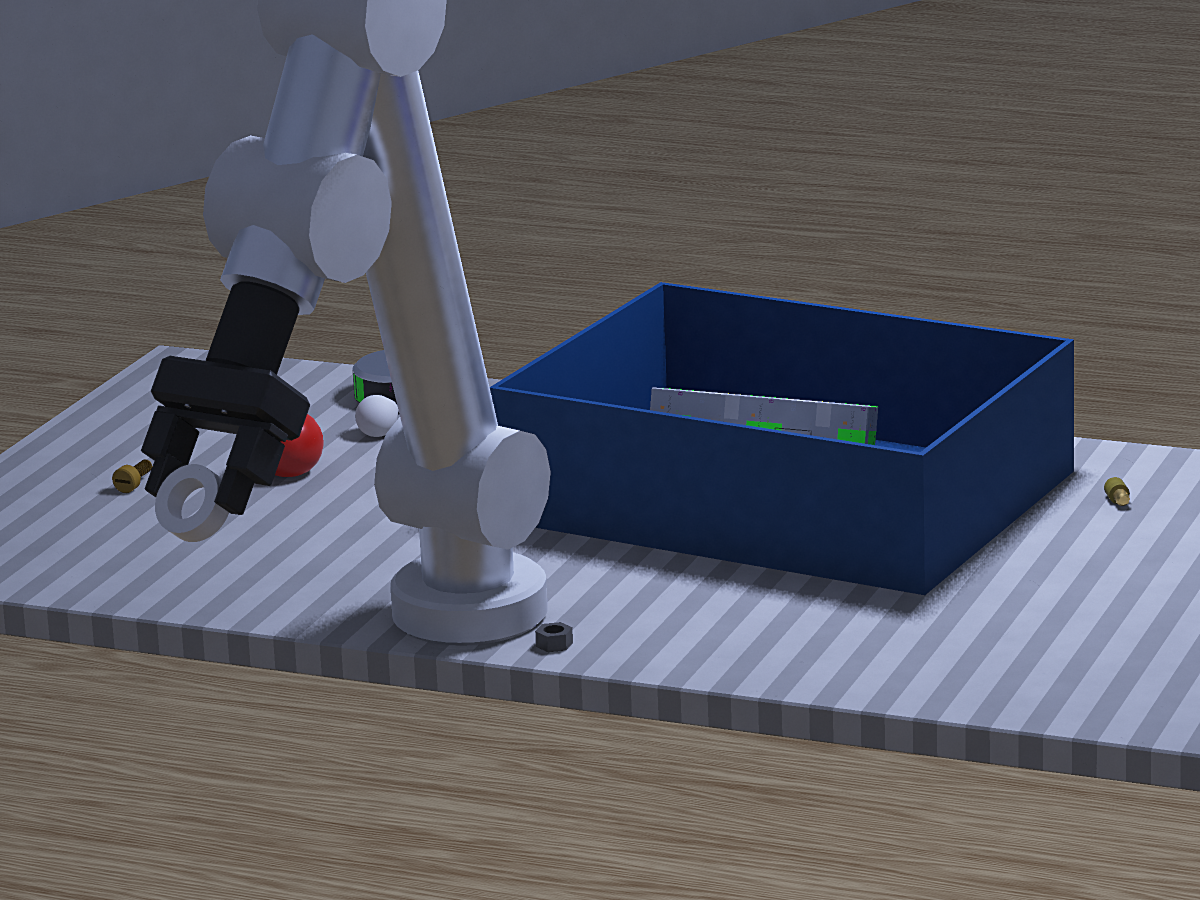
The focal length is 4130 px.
Query: How long would a straight line from the spot at pixel <513, 359> to the bulb at <376, 415> be (m)? Just the number.
Result: 2.43
Query: How long would a straight line from the box at <773, 413> to the spot at pixel <407, 483> be (m)? Just the number.
Result: 0.35
Query: How long would a straight line from the bolt at <130, 476> to the spot at pixel <325, 354> be (m)? Just the number.
Result: 2.59
